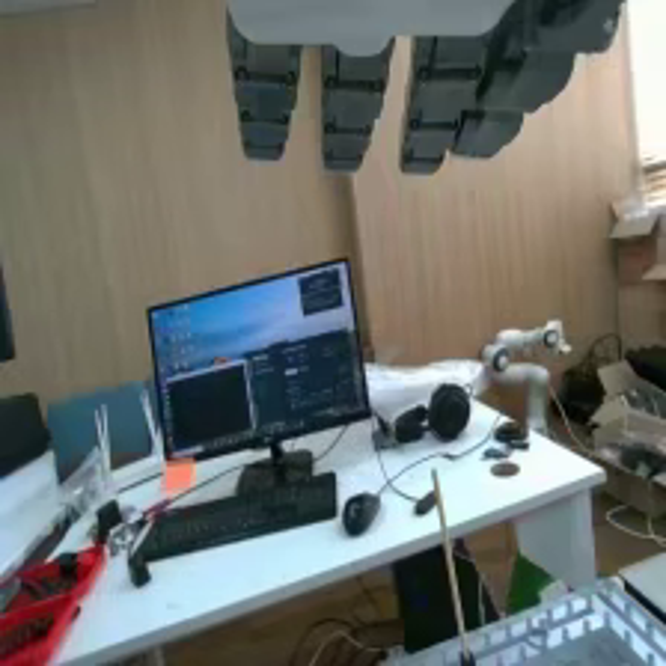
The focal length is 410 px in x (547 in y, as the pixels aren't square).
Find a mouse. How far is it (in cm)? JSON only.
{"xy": [358, 512], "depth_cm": 77.2}
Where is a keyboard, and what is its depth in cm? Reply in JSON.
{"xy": [313, 500], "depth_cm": 87.7}
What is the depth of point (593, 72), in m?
2.882
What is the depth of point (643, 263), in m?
2.791
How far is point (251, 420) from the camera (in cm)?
104.0
